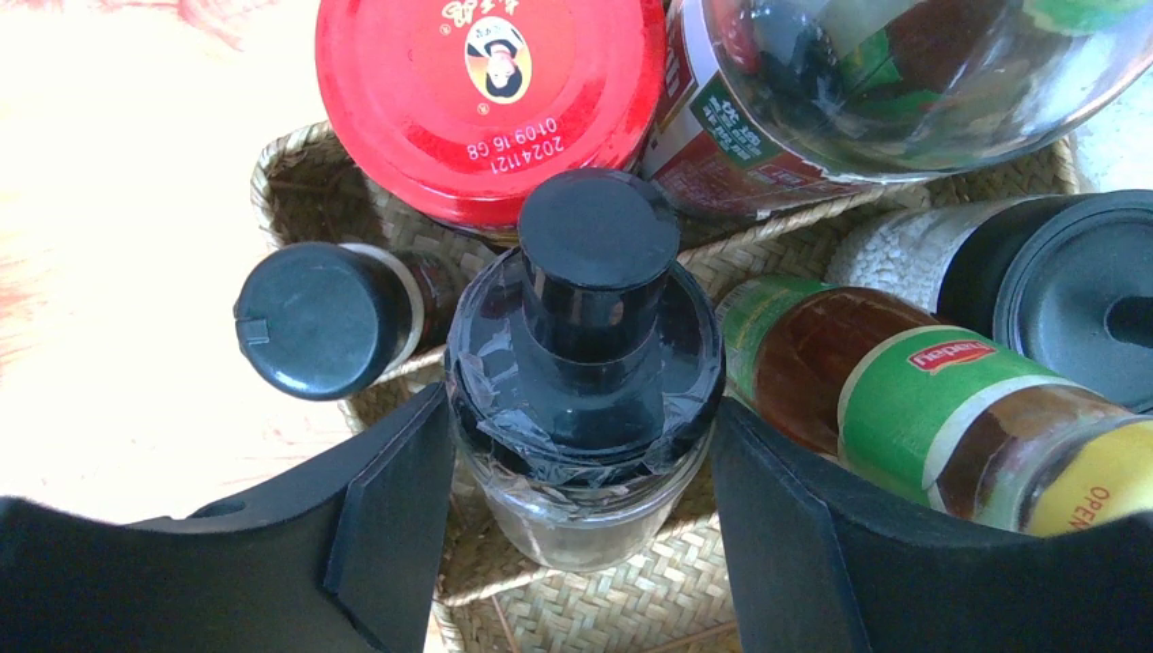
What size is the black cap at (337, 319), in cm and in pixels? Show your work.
True span ≈ 4.0 cm
Edges: (236, 325), (396, 317)
Span in the image = √((396 − 236)² + (325 − 317)²) = 160 px
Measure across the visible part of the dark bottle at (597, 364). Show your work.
True span ≈ 5.4 cm
Edges: (457, 422), (714, 317)
Span in the image = √((714 − 457)² + (422 − 317)²) = 278 px
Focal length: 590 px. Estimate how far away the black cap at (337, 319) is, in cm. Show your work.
Distance = focal length × true span / span in the image = 590 × 4.0 / 160 = 14.8 cm
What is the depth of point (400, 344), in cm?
16.0
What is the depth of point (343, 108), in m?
0.109
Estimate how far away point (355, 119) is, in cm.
10.9
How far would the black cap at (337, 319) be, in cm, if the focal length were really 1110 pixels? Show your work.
Distance = focal length × true span / span in the image = 1110 × 4.0 / 160 = 27.8 cm
